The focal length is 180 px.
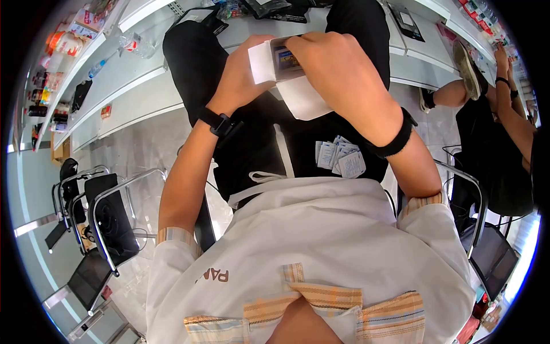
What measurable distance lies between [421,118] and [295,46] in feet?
4.403

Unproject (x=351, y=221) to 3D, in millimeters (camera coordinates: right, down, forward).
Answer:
(121, 82, 257)

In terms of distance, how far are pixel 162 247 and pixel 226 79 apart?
281 millimetres

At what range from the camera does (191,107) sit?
34.2 centimetres

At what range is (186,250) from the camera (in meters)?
0.233

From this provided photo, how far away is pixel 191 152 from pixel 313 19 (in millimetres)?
595

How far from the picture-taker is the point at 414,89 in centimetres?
89.7

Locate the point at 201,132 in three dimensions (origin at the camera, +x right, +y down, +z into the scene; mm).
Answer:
(-117, -60, 254)

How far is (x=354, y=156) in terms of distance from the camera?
12.21 inches

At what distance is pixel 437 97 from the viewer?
2.527 feet

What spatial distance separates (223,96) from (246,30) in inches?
17.15

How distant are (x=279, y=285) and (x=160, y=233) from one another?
0.214 meters

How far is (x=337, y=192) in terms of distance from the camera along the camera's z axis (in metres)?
0.303

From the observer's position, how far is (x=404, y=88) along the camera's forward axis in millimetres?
902

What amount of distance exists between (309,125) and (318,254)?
0.222 metres

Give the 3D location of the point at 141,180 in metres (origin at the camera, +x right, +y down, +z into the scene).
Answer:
(-1.066, 0.076, 1.098)

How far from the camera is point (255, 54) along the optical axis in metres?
0.152

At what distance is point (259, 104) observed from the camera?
33.2cm
